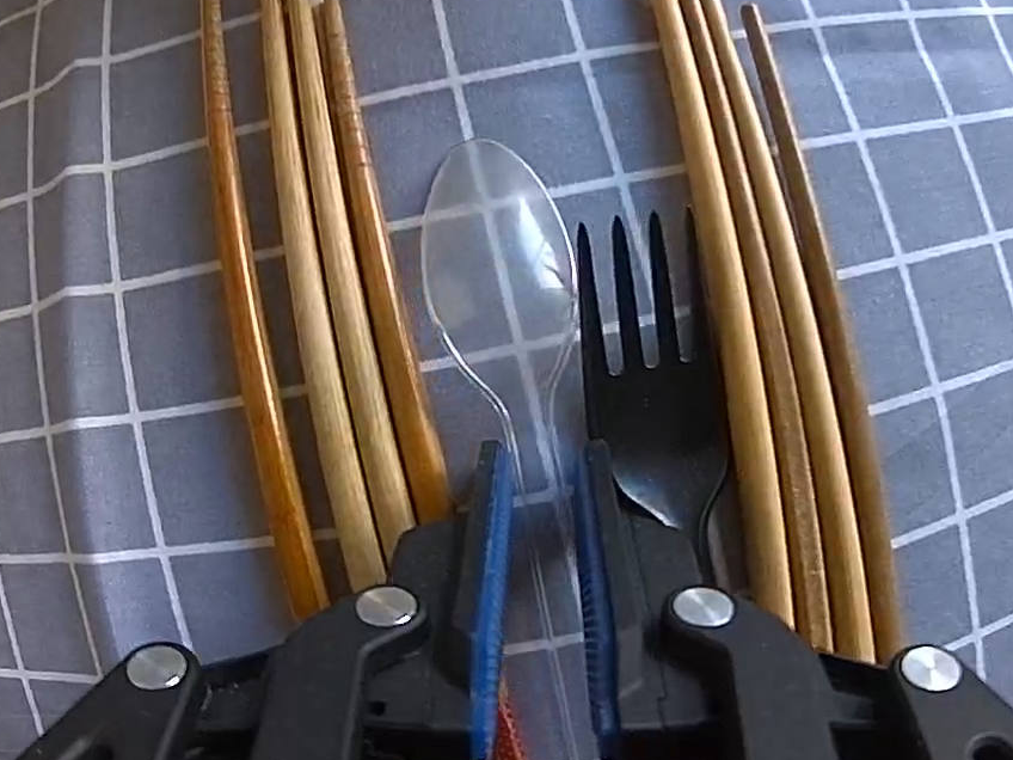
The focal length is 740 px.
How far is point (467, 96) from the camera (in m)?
0.144
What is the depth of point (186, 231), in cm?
13.9
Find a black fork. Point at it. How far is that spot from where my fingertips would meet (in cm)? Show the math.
Where the fingertips would meet: pixel (538, 478), depth ~ 13.1 cm
Black fork: pixel (662, 412), depth ~ 13.1 cm
Forward = object depth - fingertip depth = 13.1 - 13.1 = 0.0 cm
Right of the fingertips ~ 2.2 cm
Down from the fingertips ~ -1.2 cm
Straight-line distance = sqrt(forward**2 + right**2 + down**2) = sqrt(0.0**2 + 2.2**2 + (-1.2)**2) = 2.5 cm
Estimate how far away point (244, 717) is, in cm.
6.5
